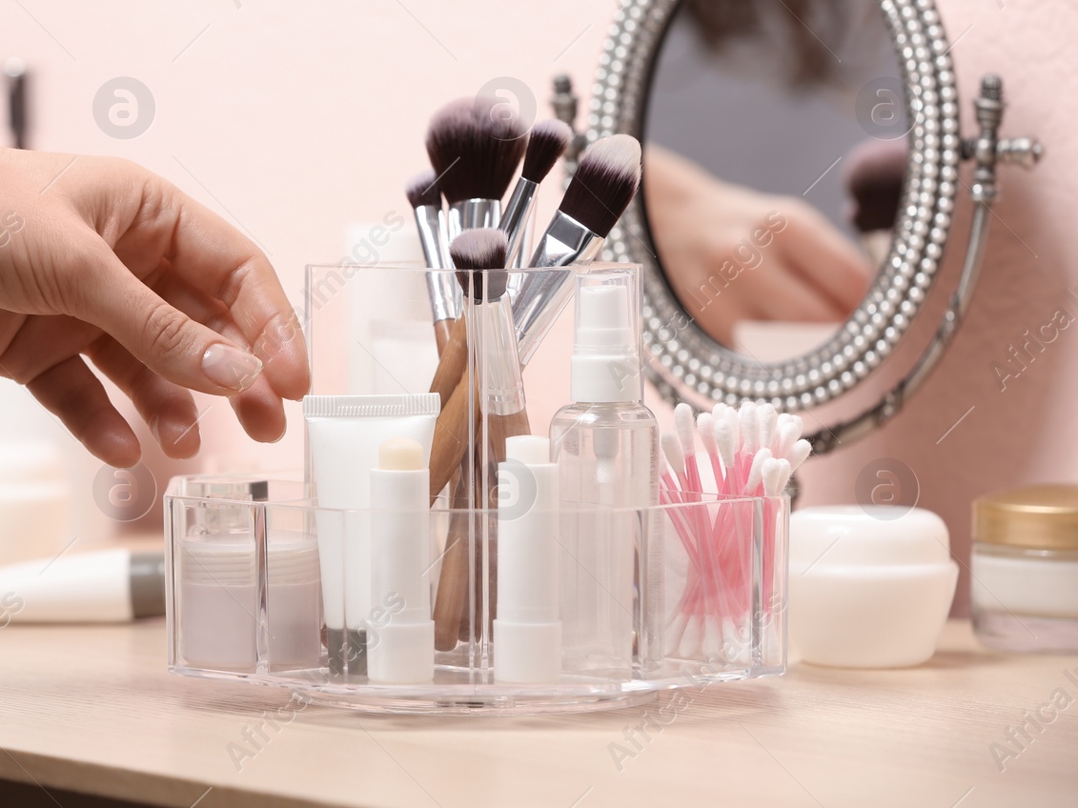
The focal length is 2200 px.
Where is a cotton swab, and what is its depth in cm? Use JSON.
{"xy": [719, 520], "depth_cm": 63.6}
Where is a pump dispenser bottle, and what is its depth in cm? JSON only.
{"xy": [607, 477], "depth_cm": 62.1}
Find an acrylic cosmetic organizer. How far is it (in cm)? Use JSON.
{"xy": [472, 543], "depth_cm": 61.1}
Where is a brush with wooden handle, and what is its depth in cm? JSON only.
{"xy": [483, 403], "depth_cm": 62.4}
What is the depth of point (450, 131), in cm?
66.4
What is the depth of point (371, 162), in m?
0.887
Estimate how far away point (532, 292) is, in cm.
64.0
